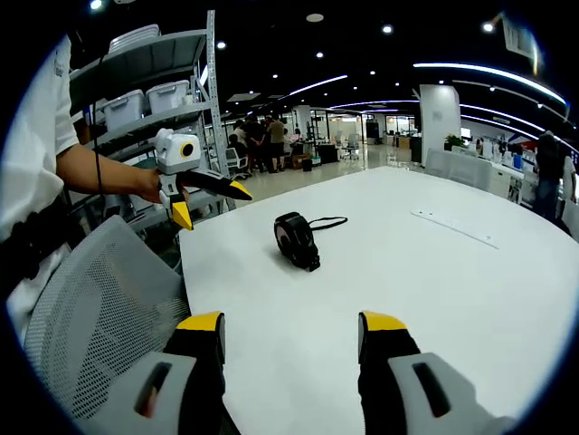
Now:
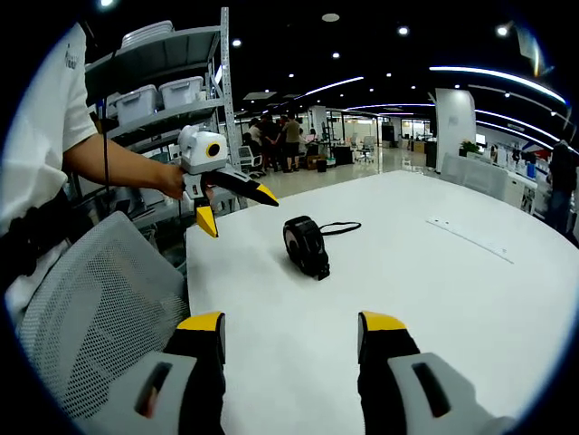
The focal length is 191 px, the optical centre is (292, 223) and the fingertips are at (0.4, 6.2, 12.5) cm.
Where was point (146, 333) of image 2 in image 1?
[146, 334]
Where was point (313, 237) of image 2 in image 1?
[303, 231]
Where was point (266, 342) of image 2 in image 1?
[263, 341]
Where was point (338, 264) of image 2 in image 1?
[328, 257]
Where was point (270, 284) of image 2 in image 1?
[265, 281]
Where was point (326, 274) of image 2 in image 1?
[317, 266]
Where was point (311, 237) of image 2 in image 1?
[301, 231]
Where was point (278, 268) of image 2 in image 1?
[271, 264]
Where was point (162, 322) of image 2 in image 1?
[162, 324]
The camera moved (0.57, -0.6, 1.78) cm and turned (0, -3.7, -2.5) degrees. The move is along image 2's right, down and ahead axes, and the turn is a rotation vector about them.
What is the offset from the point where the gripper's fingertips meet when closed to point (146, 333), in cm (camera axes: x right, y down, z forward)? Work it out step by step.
Match in image 1: (146, 334)
Lens distortion: too large to triangulate
Estimated depth ≈ 16.5 cm
Right of the camera ≈ -19.3 cm
Down from the camera ≈ 14.4 cm
Offset = (right, down, depth) − fingertips = (-19.3, 14.4, 16.5) − (0.4, 6.2, 12.5) = (-19.7, 8.2, 4.0) cm
Is that point where the fingertips would close? no
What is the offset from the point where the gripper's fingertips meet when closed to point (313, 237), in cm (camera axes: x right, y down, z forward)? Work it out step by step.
Match in image 1: (303, 231)
Lens distortion: small
With the camera's turn undone = (303, 231) rotated by (0, 3.7, 2.5) degrees = (315, 232)
Parallax in y = 232 − 237 = -5 px, too small to triangulate
Estimated depth ≈ 29.7 cm
Right of the camera = (x − centre x) × depth / focal length = (313 − 292) × 29.7 / 191 = 3.3 cm
Down from the camera = (y − centre y) × depth / focal length = (237 − 223) × 29.7 / 191 = 2.2 cm
Offset = (right, down, depth) − fingertips = (3.3, 2.2, 29.7) − (0.4, 6.2, 12.5) = (2.9, -4.0, 17.2) cm
Is that point where the fingertips would close? no
